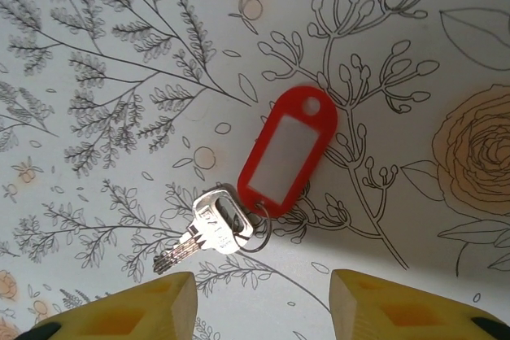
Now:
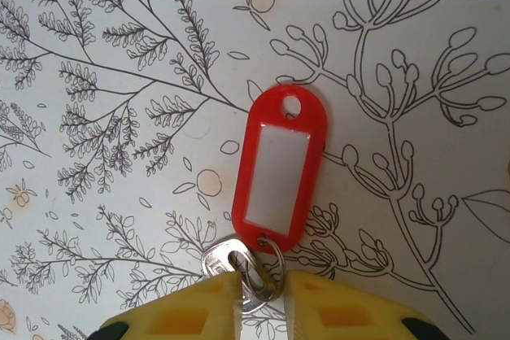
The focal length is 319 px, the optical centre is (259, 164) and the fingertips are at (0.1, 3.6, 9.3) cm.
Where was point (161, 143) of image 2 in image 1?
[163, 125]
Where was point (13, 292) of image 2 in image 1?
[15, 262]
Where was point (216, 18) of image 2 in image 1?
[214, 22]
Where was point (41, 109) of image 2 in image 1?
[50, 93]
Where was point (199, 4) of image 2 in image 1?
[200, 9]
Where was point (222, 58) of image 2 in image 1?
[218, 55]
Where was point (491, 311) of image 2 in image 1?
[420, 252]
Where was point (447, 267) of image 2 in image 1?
[390, 220]
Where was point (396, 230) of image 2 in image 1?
[353, 193]
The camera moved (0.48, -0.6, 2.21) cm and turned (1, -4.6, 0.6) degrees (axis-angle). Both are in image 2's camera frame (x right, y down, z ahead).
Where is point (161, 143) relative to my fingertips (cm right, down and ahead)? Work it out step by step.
Same point in image 1: (163, 125)
Lens distortion: small
Without the rotation = (163, 125) rotated by (-1, 4.6, -0.6) degrees = (190, 132)
Parallax in x = 190 - 161 = 29 px
Pixels from centre = 190 - 259 = -69 px
Depth = (focal length * move right - pixels from centre * move ahead) / parallax = (319 * 0.48 - (-69) * 2.21) / 29 = (153.12 - (-152.49)) / 29 = 305.61 / 29 = 10.5 cm
Right of the camera = (x - centre x) * depth / focal length = (161 - 259) * 10.5 / 319 = -3.2 cm
Down from the camera = (y - centre y) * depth / focal length = (143 - 164) * 10.5 / 319 = -0.7 cm
Offset = (right, down, depth) - fingertips = (-3.2, -0.7, 10.5) - (0.1, 3.6, 9.3) = (-3.3, -4.3, 1.2) cm
Between the fingers? no
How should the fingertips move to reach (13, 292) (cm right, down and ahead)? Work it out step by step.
Same point in image 1: (15, 262)
Lens distortion: small
Without the rotation = (15, 262) rotated by (-1, 4.6, -0.6) degrees = (53, 265)
Parallax in x = 53 - 13 = 40 px
Pixels from centre = 53 - 259 = -206 px
Depth = (focal length * move right - pixels from centre * move ahead) / parallax = (319 * 0.48 - (-206) * 2.21) / 40 = (153.12 - (-455.26)) / 40 = 608.38 / 40 = 15.2 cm
Right of the camera ≈ -11.9 cm
Down from the camera ≈ 6.2 cm
Offset = (right, down, depth) - fingertips = (-11.9, 6.2, 15.2) - (0.1, 3.6, 9.3) = (-12.0, 2.6, 5.9) cm
Between the fingers? no
